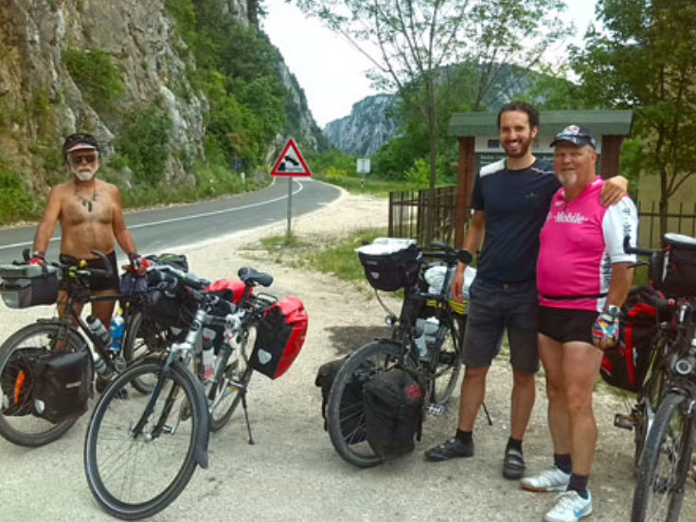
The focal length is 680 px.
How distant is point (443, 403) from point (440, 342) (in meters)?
0.69

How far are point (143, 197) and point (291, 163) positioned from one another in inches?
538

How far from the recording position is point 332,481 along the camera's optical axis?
12.5 ft

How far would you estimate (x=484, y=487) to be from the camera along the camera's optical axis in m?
3.78

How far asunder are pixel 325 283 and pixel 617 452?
255 inches

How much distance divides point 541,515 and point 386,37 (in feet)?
44.2

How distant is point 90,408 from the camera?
4.77 metres

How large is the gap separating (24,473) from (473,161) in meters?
8.13

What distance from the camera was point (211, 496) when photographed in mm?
3578

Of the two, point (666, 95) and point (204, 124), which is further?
point (204, 124)

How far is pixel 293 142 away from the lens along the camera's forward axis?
14.2 m

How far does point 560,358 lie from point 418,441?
3.89 feet

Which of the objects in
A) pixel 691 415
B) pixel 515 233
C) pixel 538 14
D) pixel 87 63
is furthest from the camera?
pixel 87 63

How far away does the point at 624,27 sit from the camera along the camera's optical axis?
11.4 meters

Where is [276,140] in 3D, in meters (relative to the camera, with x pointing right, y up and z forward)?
(-7.85, 13.11, 74.12)

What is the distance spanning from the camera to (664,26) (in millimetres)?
11041

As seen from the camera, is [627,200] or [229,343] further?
[229,343]

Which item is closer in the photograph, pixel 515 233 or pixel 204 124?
pixel 515 233

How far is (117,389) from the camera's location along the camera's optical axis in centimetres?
341

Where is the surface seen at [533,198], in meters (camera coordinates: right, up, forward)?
(1.01, 0.34, 3.72)

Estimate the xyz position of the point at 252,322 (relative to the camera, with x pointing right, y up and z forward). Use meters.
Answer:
(-0.57, -0.37, 4.07)

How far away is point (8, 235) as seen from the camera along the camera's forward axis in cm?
1568

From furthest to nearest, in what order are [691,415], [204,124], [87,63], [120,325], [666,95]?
[204,124] > [87,63] > [666,95] > [120,325] > [691,415]
